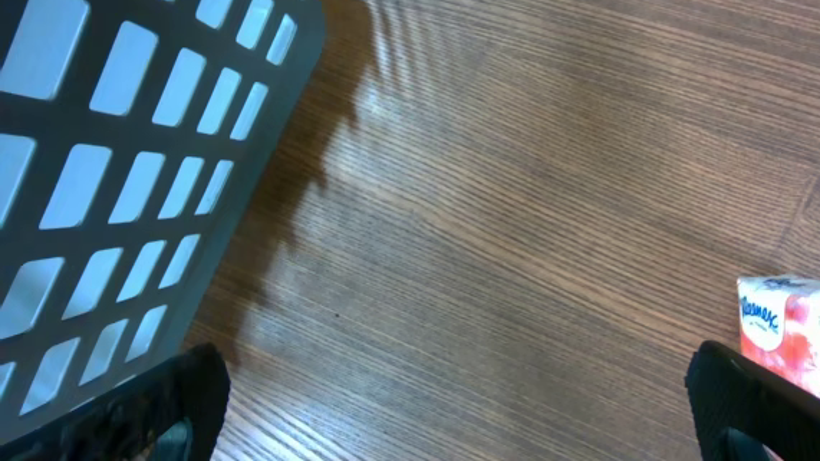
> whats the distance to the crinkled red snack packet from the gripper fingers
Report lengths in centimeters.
approx 14.3 cm
